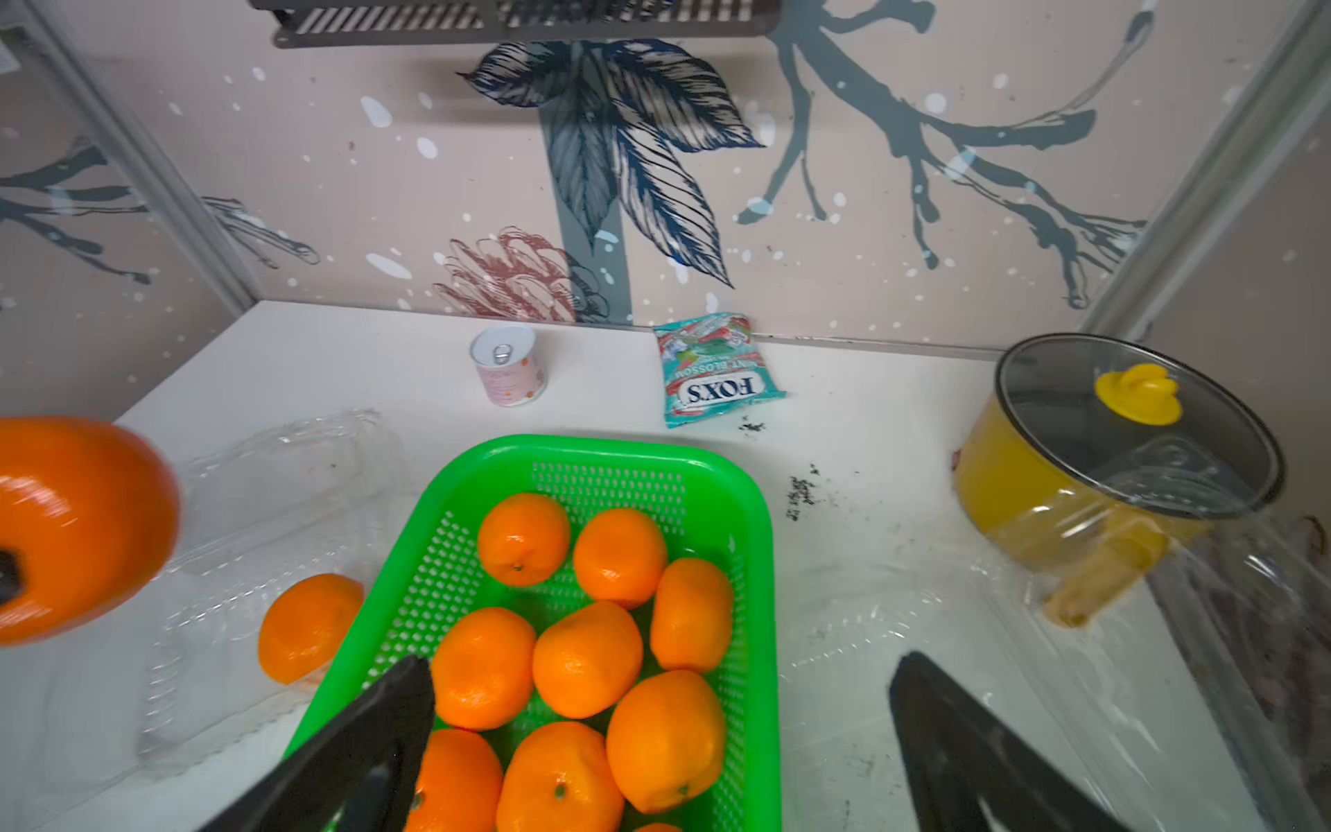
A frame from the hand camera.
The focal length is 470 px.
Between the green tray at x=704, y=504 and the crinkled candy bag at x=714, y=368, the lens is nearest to the green tray.
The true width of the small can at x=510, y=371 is 6.5 centimeters.
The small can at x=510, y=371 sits 52.0 centimeters from the camera.
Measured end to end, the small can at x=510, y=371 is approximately 9.3 centimeters.
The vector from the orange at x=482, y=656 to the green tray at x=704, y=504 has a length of 19.1 centimeters.
